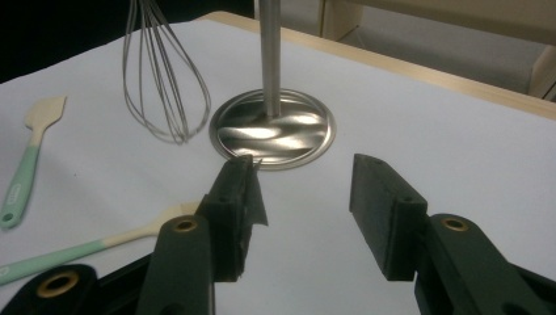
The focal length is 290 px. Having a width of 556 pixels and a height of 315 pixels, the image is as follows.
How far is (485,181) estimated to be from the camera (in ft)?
0.932

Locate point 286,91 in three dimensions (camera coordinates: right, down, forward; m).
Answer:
(0.011, -0.084, 0.363)

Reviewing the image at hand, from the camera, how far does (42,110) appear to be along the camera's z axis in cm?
33.2

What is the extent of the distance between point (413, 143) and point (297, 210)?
0.164 m

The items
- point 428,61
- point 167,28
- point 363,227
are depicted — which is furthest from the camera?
point 428,61

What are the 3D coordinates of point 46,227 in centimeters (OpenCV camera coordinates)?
(-19.0, 5.8, 23.3)

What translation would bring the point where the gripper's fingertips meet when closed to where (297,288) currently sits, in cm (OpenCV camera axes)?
(0.5, 8.9, 9.5)

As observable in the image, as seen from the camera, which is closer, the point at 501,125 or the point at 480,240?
the point at 480,240

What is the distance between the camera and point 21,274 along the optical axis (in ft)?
0.680

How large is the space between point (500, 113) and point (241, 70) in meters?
0.350

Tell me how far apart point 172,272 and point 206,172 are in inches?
8.99

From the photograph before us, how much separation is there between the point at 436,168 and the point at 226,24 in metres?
0.425

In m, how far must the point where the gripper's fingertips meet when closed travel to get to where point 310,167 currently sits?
0.177

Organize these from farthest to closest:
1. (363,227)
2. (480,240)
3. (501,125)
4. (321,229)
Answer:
(501,125)
(321,229)
(363,227)
(480,240)

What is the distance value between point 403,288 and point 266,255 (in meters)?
0.104

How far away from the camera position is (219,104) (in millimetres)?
354

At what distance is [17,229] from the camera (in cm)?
23.2

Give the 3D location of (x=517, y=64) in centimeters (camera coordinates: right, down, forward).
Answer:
(162.1, -62.4, 191.2)

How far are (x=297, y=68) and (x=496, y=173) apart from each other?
0.911ft

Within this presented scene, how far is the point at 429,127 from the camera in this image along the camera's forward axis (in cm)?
34.1

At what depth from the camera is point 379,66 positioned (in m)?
0.482

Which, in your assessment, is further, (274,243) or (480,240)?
(274,243)

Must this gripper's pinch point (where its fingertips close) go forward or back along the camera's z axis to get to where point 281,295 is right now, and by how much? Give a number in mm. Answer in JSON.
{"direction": "forward", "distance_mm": 91}

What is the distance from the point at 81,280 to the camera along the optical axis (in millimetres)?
56

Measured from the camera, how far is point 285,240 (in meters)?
0.232

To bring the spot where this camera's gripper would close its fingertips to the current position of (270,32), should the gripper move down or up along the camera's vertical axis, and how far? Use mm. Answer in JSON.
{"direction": "up", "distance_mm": 118}
